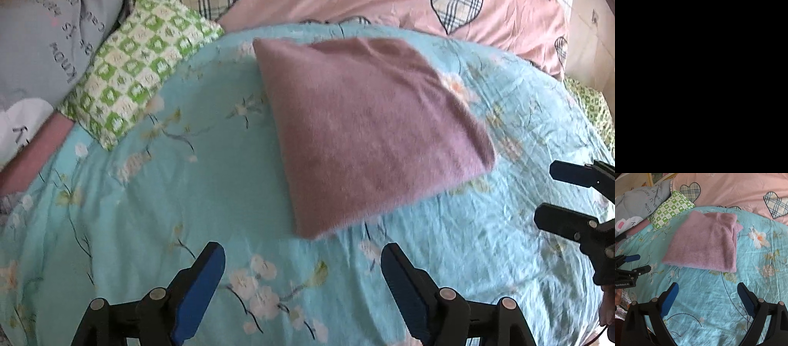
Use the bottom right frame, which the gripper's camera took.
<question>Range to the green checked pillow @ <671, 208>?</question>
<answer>19.4 inches</answer>
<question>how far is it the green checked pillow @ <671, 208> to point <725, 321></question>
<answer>26.7 inches</answer>
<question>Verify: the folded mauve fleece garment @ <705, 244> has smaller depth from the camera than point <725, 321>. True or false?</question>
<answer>false</answer>
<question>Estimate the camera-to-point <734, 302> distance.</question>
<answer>6.5 inches</answer>
